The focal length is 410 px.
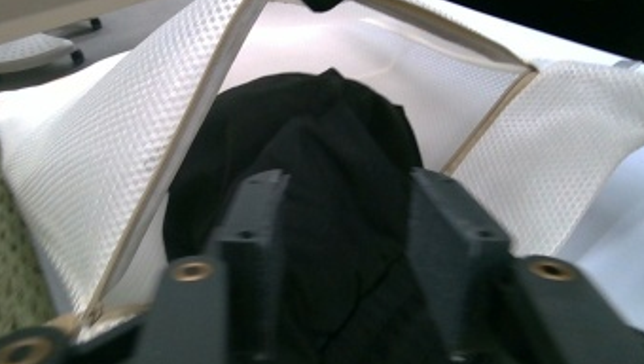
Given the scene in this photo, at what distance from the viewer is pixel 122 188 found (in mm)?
185

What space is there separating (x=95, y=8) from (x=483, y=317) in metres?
1.551

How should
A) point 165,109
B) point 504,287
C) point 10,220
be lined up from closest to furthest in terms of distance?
point 504,287 → point 165,109 → point 10,220

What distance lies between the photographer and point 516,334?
6.4 centimetres

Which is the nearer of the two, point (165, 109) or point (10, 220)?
point (165, 109)

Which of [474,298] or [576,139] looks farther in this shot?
[576,139]

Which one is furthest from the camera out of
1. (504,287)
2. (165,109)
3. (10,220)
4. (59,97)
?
(59,97)

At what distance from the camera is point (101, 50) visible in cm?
174.1

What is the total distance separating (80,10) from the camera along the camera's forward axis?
126.6 centimetres

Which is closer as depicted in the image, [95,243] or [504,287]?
[504,287]

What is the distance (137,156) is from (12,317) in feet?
0.276

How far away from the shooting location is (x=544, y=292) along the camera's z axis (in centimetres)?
6.3

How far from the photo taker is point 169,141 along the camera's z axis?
0.575ft

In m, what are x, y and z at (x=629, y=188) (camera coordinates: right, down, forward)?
(0.215, 0.005, 0.295)

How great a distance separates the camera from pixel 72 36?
1.844 metres

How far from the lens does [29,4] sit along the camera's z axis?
3.848 feet

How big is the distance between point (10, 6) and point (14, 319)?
1.371 metres

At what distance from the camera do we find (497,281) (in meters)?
0.073

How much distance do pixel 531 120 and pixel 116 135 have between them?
0.258 metres

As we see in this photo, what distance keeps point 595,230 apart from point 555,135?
0.065m

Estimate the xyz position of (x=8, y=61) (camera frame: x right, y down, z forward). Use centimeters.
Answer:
(-120.3, -46.2, 151.5)

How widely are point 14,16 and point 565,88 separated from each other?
1451 mm

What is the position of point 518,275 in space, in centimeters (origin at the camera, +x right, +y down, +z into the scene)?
(3.1, 1.5, 6.7)
